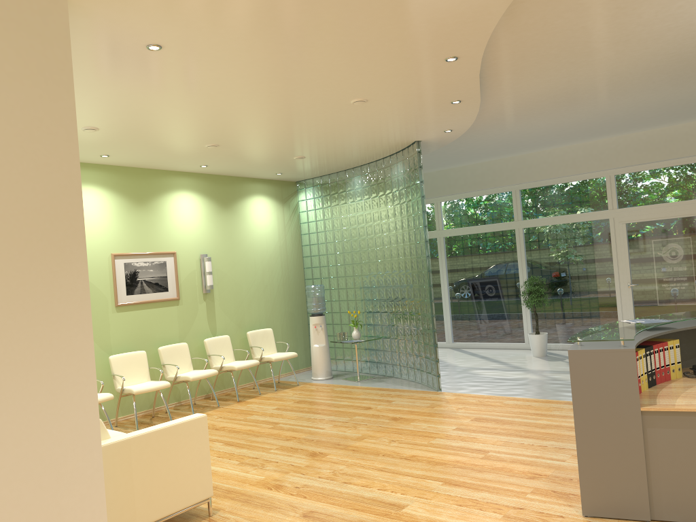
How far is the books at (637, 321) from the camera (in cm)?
460.4
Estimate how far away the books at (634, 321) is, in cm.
460.7
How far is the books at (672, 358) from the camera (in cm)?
455.3
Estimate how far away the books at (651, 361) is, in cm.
445.9
